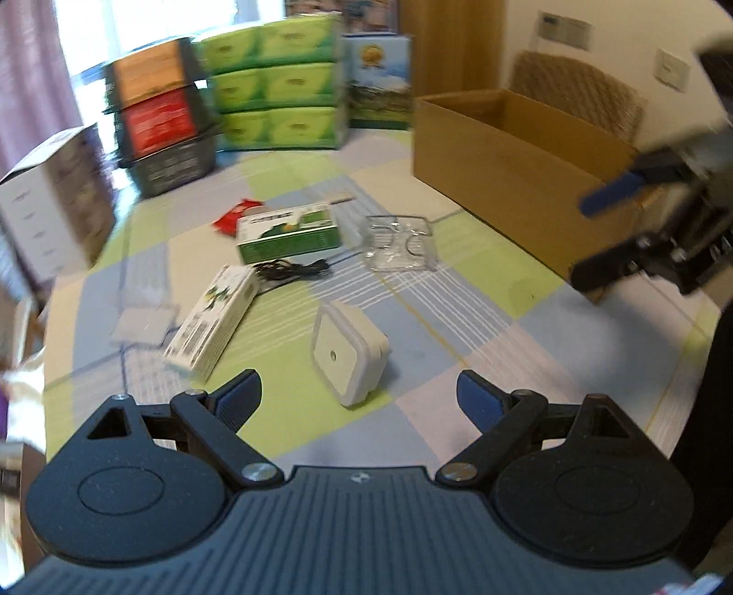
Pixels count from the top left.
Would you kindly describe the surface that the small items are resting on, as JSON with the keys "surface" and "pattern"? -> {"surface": "table", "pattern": "checked"}
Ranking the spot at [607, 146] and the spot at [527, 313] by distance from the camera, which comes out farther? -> the spot at [607, 146]
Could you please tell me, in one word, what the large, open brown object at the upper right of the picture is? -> Box
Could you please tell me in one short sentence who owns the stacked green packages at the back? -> I can't tell from the photo who owns them.
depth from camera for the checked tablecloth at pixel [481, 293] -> 13.3 inches
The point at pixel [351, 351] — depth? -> 9.1 inches
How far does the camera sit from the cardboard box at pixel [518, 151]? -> 12.5 inches
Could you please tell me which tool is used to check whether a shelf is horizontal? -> A spirit level
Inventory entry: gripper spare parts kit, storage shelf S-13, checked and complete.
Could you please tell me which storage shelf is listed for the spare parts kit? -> Shelf S-13
